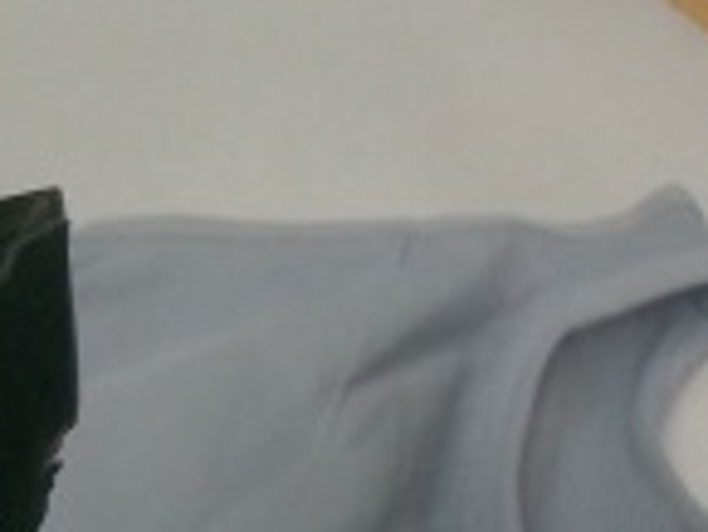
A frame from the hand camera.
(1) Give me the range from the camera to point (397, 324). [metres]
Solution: 0.278 m.
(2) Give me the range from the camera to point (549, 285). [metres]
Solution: 0.302 m.
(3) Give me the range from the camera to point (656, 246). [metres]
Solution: 0.322 m.
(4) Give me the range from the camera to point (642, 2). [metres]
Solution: 0.474 m.
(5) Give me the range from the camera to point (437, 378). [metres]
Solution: 0.273 m.
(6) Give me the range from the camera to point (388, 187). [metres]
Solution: 0.377 m.
